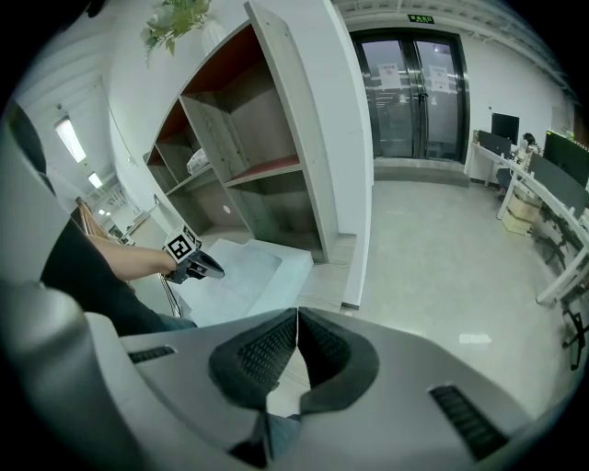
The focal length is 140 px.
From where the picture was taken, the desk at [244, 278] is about 0.442 meters away.
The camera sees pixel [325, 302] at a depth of 0.324 meters.
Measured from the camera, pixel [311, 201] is 0.279 meters away.
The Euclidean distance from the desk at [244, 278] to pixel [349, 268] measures 0.336 meters.
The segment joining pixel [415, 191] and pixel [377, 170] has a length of 0.934 meters.
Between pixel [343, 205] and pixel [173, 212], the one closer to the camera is pixel [343, 205].
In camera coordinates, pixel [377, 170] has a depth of 2.377 meters.
